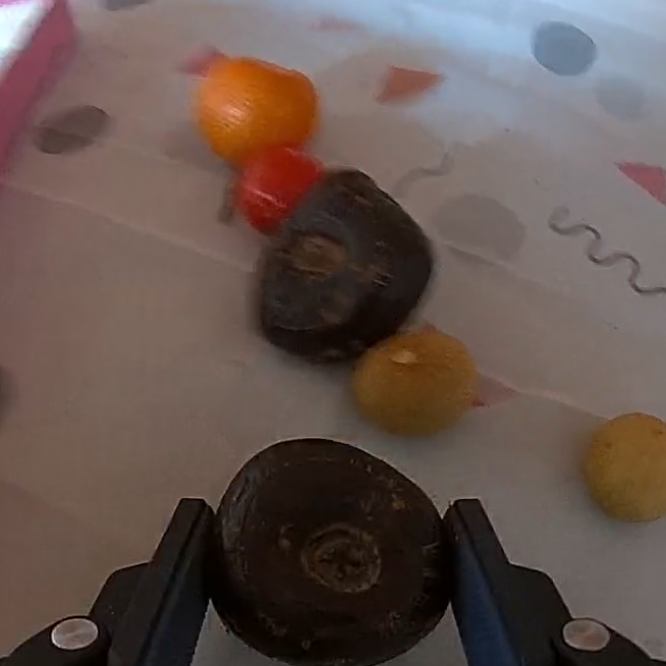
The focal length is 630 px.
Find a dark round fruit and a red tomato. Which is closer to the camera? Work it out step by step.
Dark round fruit: at (332, 564), depth ~ 10.0 cm
Red tomato: at (278, 184), depth ~ 17.6 cm
Depths: 10.0 < 17.6
Closer: dark round fruit
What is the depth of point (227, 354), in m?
0.17
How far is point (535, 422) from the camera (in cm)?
15.7
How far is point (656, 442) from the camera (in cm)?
13.3
